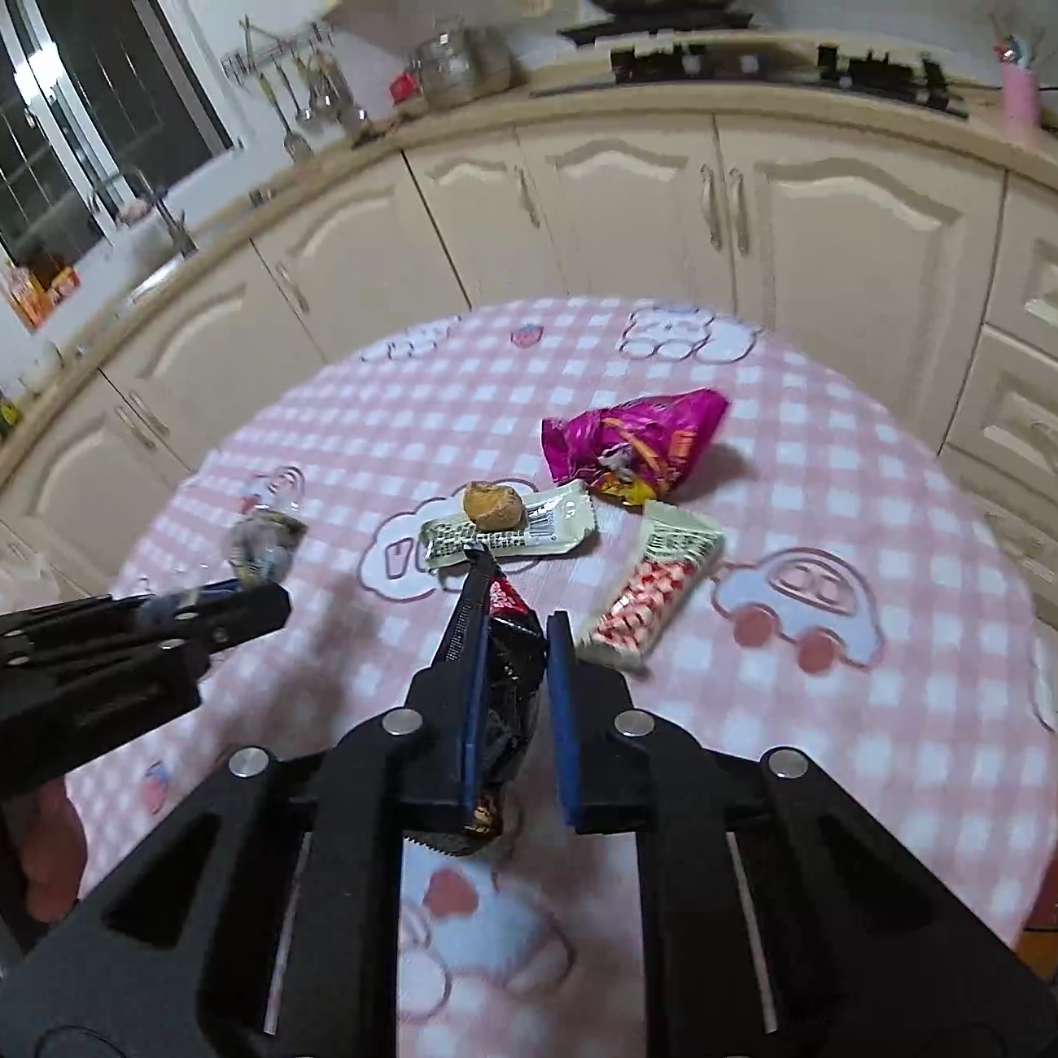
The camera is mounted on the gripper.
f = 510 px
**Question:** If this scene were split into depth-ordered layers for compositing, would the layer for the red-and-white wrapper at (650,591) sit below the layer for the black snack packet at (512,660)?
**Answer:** Yes.

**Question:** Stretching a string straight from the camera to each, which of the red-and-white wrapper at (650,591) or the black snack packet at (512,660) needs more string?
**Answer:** The red-and-white wrapper.

